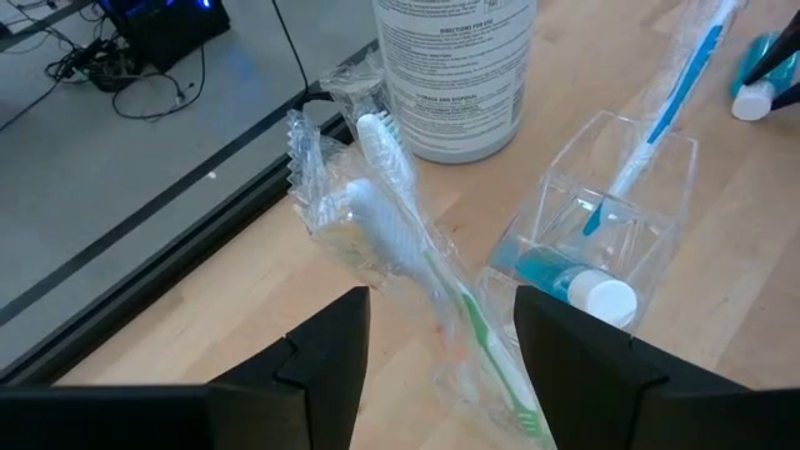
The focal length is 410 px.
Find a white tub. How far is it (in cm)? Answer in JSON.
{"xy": [453, 75], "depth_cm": 25.5}
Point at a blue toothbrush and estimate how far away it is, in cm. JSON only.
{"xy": [681, 83], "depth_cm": 20.5}
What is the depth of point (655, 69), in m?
0.357
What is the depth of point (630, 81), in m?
0.353
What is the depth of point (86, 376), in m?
0.273
